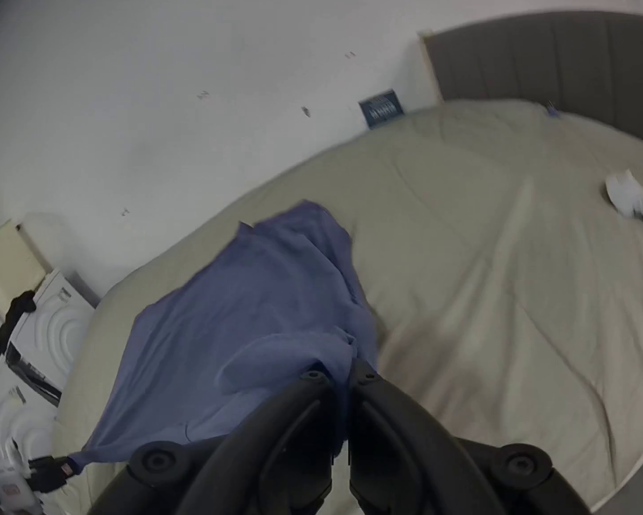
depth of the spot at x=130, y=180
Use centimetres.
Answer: Roughly 92.9 centimetres.
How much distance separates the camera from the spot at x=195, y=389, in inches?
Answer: The spot at x=195, y=389 sits about 12.2 inches away.
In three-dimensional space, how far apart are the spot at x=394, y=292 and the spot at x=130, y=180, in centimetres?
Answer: Close to 123.1 centimetres.
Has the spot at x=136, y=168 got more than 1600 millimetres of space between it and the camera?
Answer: No.
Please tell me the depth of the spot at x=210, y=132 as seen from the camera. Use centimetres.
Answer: About 90.6 centimetres from the camera.
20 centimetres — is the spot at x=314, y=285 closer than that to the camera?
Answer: No.
